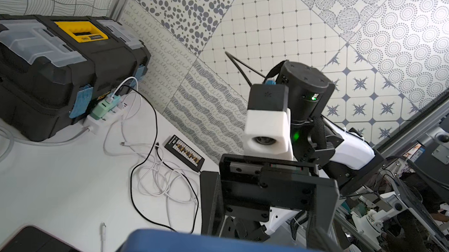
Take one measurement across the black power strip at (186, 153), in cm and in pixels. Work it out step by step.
Real size ~ 14.3 cm
Edges: (169, 140), (201, 166)
Size in the image = sqrt((201 - 169)**2 + (166 - 140)**2) = 41 px
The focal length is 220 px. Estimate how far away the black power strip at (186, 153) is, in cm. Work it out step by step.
Depth = focal length * real size / size in the image = 220 * 14.3 / 41 = 76.7 cm
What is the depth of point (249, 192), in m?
0.23
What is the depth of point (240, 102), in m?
0.81
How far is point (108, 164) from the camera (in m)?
0.55
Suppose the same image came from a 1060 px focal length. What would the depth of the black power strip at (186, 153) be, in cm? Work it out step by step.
Depth = focal length * real size / size in the image = 1060 * 14.3 / 41 = 369.7 cm
